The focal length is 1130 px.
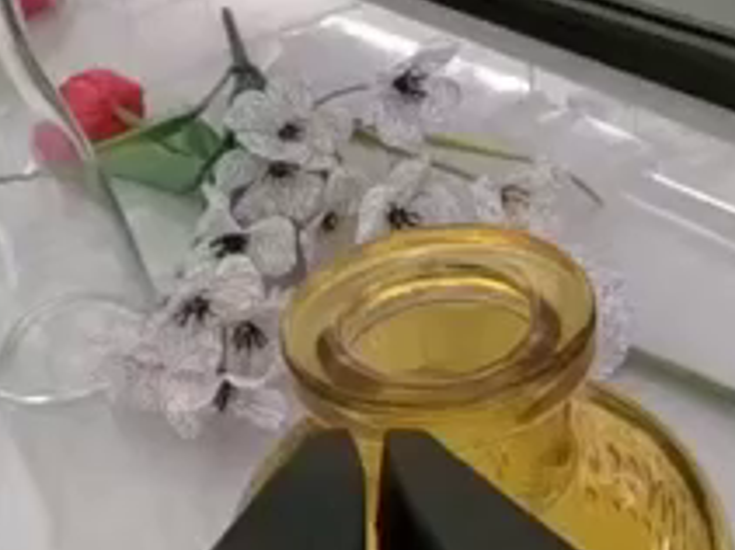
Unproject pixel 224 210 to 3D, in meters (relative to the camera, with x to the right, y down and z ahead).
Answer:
(-0.043, -0.019, 0.329)

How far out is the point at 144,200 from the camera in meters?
0.414

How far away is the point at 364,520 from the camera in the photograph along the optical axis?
0.281ft

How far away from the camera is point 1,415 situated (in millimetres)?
314

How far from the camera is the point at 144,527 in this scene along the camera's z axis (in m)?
0.272

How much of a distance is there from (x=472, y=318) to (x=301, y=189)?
0.208 meters

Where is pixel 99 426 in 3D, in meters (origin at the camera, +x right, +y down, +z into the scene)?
(-0.074, 0.042, 0.305)

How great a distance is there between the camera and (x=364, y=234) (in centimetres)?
33.0

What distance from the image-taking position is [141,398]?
1.023 ft

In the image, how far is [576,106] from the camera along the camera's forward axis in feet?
1.361

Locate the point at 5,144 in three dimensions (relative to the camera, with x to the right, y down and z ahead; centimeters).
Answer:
(-9.5, -3.4, 28.8)

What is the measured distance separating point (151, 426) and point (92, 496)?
0.028 m

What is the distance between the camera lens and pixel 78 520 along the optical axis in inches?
10.91

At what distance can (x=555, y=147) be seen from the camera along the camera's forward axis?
394 millimetres
